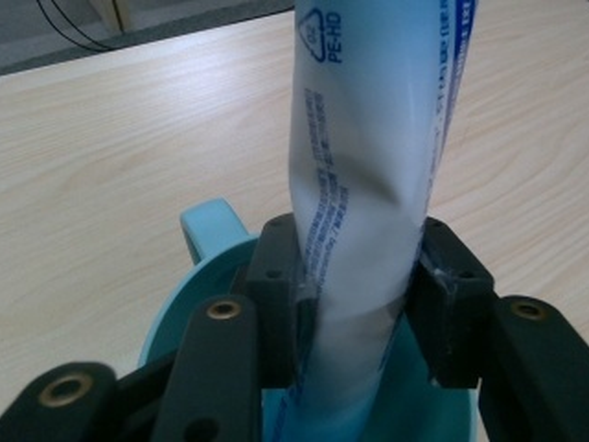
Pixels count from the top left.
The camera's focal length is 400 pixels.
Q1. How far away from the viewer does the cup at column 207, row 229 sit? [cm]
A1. The camera is 13.2 centimetres from the cup at column 207, row 229.

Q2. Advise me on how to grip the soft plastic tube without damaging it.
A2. Hold it with light, even pressure so that its contents aren't squeezed out.

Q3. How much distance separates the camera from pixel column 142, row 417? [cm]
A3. It's 6.2 centimetres away.

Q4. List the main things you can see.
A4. White plastic tube, teal mug, black gripper, wooden table, dark cables

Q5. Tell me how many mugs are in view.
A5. One mug

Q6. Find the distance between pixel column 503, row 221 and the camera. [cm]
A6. 26.0 centimetres from the camera.

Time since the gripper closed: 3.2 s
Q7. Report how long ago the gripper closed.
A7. The gripper closed 3.2 s ago.

